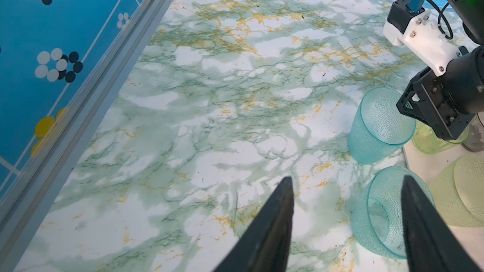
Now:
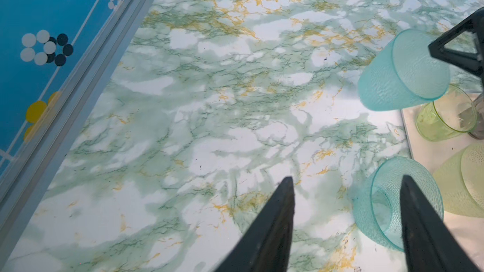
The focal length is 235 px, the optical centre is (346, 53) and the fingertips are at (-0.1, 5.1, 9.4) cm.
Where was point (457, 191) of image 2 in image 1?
[451, 201]
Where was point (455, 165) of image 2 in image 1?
[449, 175]
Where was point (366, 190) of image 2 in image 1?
[364, 201]
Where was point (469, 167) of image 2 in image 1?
[463, 177]
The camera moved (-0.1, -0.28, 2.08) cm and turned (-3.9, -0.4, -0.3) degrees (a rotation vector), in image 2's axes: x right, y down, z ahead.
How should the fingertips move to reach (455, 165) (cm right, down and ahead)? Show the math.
Same point in image 1: (449, 175)
Lens distortion: small
Corrected for the turn = (449, 175) rotated by (3.9, 0.4, 0.3) degrees = (447, 156)
Shift in y = 156 − 165 = -9 px, too small to triangulate
Estimated depth ≈ 29.3 cm
Right of the camera ≈ 13.6 cm
Down from the camera ≈ 13.1 cm
Offset = (right, down, depth) − fingertips = (13.6, 13.1, 29.3) − (-0.1, 5.1, 9.4) = (13.7, 8.0, 19.9) cm
Between the fingers? no
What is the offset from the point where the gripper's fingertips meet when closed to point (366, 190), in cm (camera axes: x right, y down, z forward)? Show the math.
Same point in image 1: (364, 201)
Lens distortion: small, but non-square pixels can throw off triangulation
Estimated depth ≈ 25.2 cm
Right of the camera ≈ 2.2 cm
Down from the camera ≈ 13.9 cm
Offset = (right, down, depth) − fingertips = (2.2, 13.9, 25.2) − (-0.1, 5.1, 9.4) = (2.3, 8.8, 15.8) cm
Between the fingers? no
